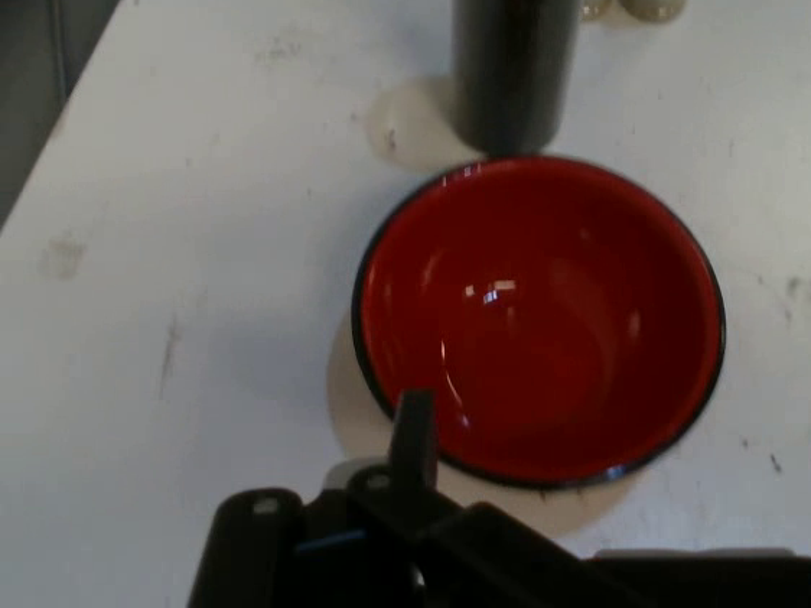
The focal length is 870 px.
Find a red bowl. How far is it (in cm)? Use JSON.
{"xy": [534, 291], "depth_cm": 42.5}
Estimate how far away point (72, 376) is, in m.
0.409
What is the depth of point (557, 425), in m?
0.392
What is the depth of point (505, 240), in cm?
42.3
